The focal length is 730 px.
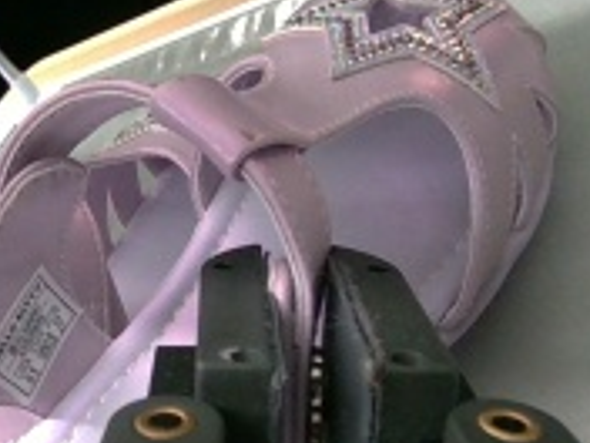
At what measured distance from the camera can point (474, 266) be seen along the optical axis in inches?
5.21

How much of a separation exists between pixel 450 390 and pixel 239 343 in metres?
0.022

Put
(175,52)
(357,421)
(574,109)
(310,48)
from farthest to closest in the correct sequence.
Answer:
1. (175,52)
2. (574,109)
3. (310,48)
4. (357,421)

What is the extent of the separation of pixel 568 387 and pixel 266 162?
8.2cm

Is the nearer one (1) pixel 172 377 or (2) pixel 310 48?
(1) pixel 172 377

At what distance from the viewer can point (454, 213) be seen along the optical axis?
0.534ft

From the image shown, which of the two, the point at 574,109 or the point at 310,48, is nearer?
the point at 310,48

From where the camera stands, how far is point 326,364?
9.3 cm

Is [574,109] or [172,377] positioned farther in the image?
[574,109]

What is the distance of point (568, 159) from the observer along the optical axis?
182 mm

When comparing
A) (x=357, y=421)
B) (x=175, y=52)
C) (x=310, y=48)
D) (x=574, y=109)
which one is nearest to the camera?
(x=357, y=421)

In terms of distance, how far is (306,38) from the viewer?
13.7 cm

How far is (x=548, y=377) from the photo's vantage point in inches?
5.77

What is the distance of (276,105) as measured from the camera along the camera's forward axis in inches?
4.61

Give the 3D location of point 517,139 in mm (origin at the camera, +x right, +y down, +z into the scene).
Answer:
(43, -16, 148)

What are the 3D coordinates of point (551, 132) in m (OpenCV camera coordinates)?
(0.055, -0.019, 0.166)

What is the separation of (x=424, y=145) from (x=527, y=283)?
38 millimetres

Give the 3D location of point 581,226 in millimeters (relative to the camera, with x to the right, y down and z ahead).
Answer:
(62, 1, 166)

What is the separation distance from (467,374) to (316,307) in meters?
0.073

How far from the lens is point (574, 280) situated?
15.8 cm

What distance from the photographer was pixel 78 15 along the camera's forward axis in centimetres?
142.6

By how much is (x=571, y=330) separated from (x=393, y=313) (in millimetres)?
79

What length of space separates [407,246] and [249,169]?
0.075 m
